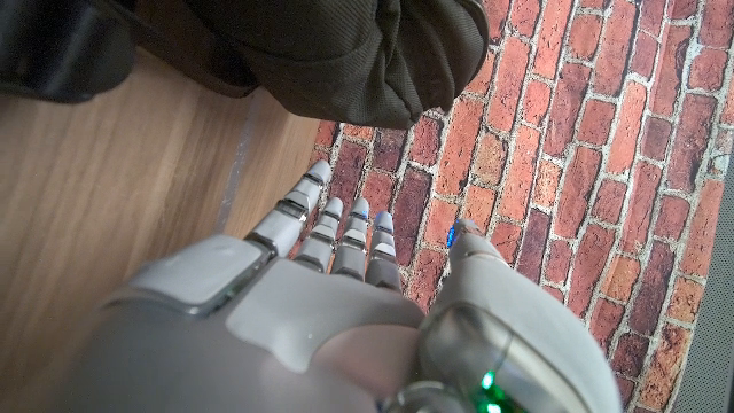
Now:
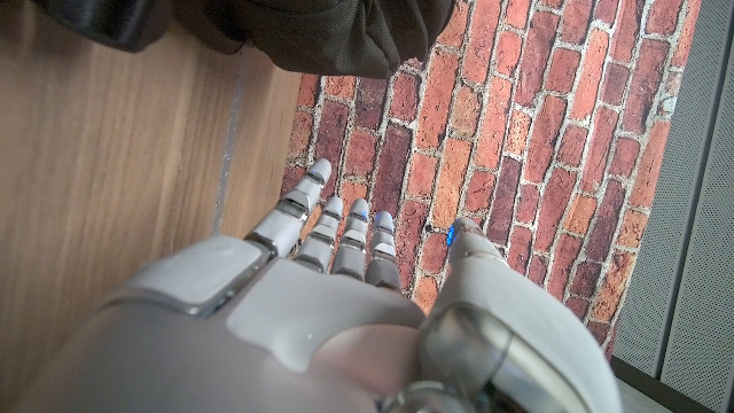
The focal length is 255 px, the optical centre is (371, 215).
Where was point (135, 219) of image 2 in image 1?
[91, 285]
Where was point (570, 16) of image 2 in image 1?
[603, 69]
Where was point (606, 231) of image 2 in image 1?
[653, 299]
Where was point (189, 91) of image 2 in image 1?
[184, 136]
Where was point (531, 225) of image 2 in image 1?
[563, 286]
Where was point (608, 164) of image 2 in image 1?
[652, 224]
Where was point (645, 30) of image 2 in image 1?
[687, 85]
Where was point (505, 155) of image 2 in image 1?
[532, 206]
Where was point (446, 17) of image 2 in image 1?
[477, 67]
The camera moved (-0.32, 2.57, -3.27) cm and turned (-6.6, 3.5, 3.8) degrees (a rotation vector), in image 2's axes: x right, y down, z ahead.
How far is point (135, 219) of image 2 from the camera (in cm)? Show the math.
In image 1: (91, 285)
Lens distortion: small
Corrected for the turn = (91, 285) rotated by (6.6, -3.5, -3.8) degrees = (68, 278)
Parallax in x = 68 - 135 = -67 px
Pixels from centre = 68 - 371 = -303 px
Depth = (focal length * move right - pixels from centre * move ahead) / parallax = (255 * (-0.32) - (-303) * (-3.27)) / (-67) = (-81.6 - 990.81) / (-67) = -1072.41 / (-67) = 16.0 cm
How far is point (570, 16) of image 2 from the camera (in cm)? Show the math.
In image 1: (603, 69)
Lens distortion: small, but non-square pixels can throw off triangulation
Depth by eye ≈ 56.1 cm
